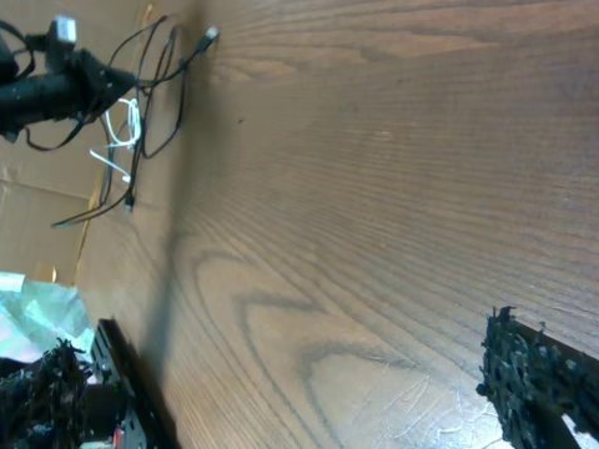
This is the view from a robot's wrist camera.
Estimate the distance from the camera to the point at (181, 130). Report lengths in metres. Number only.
0.561
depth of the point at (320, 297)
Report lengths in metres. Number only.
0.288
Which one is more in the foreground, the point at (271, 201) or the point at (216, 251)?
point at (271, 201)
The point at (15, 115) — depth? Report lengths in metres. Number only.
0.450
